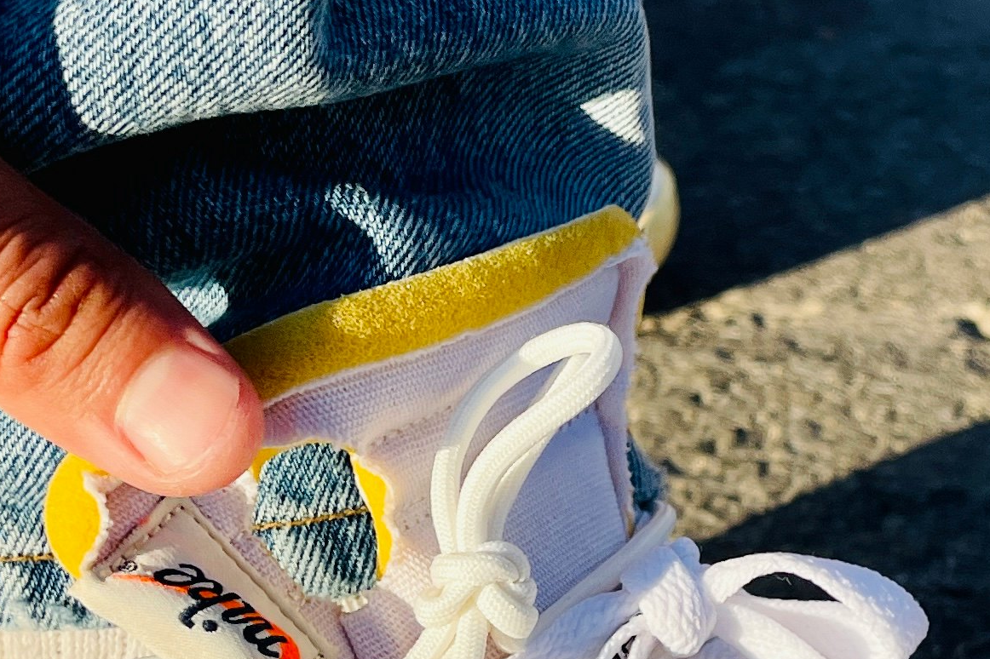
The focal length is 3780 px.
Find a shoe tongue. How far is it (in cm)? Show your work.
Location: (352, 517)
Endpoints: (97, 613), (626, 386)
Size in pixels = sqrt((626 - 97)**2 + (613 - 386)**2) = 576 px
Actual size ~ 7.7 cm
Depth = focal length * actual size / size in pixels = 3780 * 7.7 / 576 = 50.5 cm
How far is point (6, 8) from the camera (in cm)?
48.3
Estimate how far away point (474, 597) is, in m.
0.499
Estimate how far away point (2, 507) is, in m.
0.512
